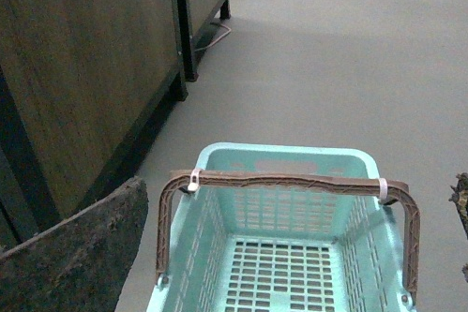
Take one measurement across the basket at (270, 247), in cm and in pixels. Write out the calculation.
Real span ≈ 27.7 cm
Edge pixels: (158, 235), (417, 235)
Span in pixels = 417 - 158 = 259 px
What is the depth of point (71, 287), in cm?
7.1
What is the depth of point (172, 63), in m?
1.071
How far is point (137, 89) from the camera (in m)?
0.831
